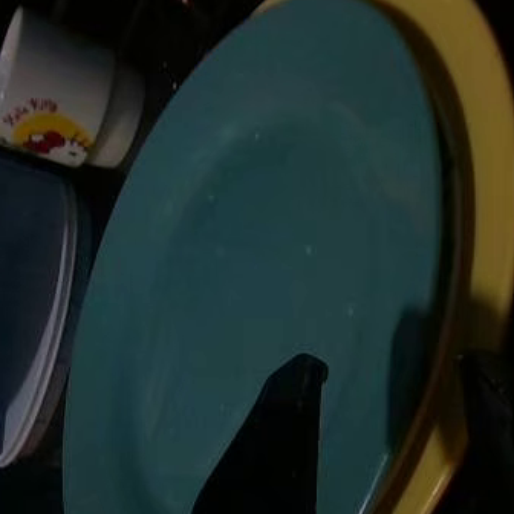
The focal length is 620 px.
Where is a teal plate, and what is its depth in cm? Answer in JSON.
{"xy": [274, 233], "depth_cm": 20.3}
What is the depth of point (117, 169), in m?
0.422
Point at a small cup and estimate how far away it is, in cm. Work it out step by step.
Pixel: (54, 78)
Opposite edges: (31, 151), (67, 34)
Span in pixels = √((67 - 31)² + (151 - 34)²) = 122 px
Real span ≈ 7.3 cm
Distance from the camera = focal length × real span / span in pixels = 620 × 7.3 / 122 = 37.1 cm
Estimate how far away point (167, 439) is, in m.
0.226
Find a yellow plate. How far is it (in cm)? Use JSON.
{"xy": [441, 22], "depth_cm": 14.1}
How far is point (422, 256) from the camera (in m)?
0.130
